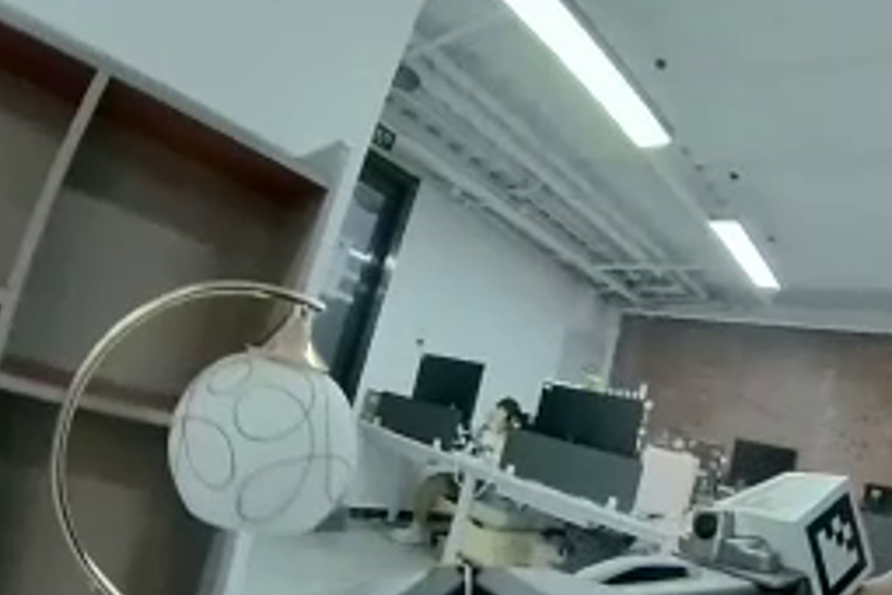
The estimated width of the white globe shade is 12.0 centimetres.
The estimated depth of the white globe shade from the camera is 30.3 centimetres.
